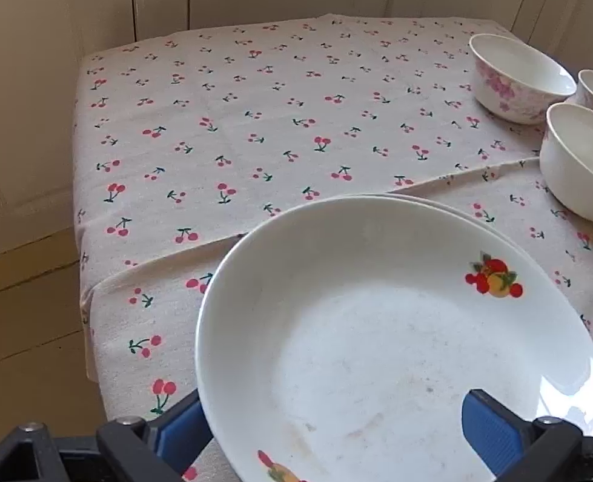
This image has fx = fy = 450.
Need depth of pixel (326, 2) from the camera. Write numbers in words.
seventy-three centimetres
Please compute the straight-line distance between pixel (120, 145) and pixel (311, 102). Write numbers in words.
sixteen centimetres
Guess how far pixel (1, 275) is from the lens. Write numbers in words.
eighty-two centimetres
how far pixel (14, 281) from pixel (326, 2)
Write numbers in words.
eighty-four centimetres
